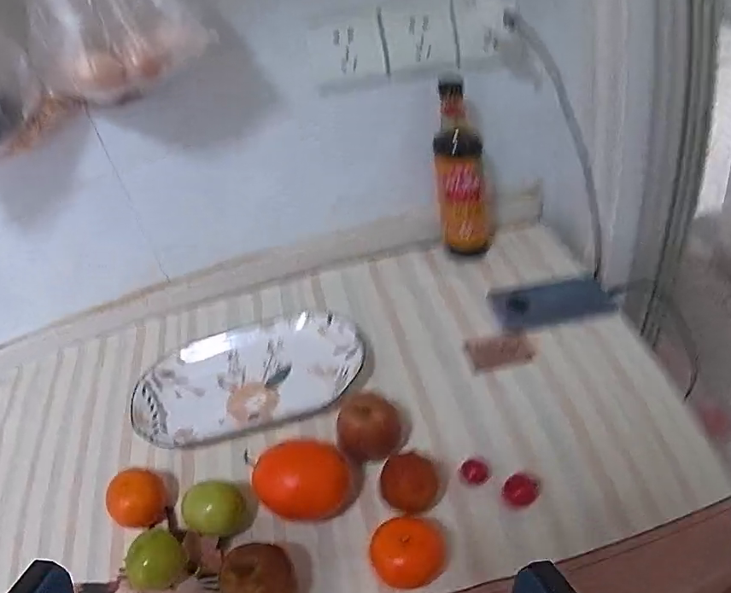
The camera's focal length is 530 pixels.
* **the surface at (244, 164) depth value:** 63.3 cm
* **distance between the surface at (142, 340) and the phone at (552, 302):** 54.5 cm
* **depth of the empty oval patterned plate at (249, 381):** 58.6 cm
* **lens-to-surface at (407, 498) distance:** 42.3 cm
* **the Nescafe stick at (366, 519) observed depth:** not in the image
